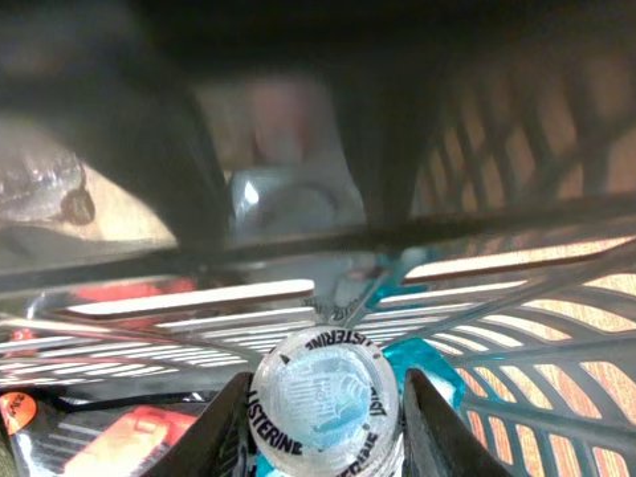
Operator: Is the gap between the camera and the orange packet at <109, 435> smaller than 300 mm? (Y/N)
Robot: Y.
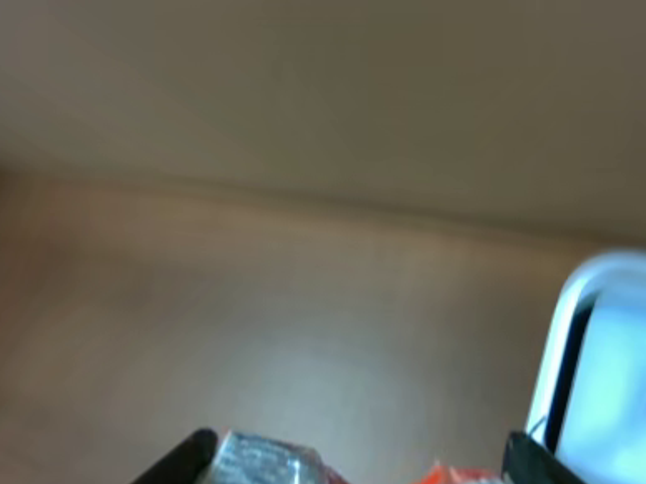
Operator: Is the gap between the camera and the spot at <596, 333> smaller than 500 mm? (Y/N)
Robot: Y.
